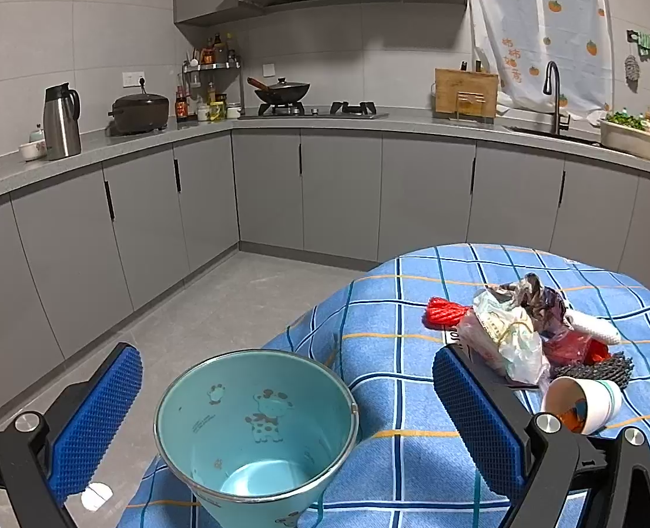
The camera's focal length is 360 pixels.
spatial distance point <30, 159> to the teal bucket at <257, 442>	136 cm
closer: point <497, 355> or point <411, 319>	point <497, 355>
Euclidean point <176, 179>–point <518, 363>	153 cm
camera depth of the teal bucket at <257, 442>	50 cm
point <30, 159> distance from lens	103 cm
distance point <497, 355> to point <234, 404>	35 cm
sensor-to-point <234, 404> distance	47 cm
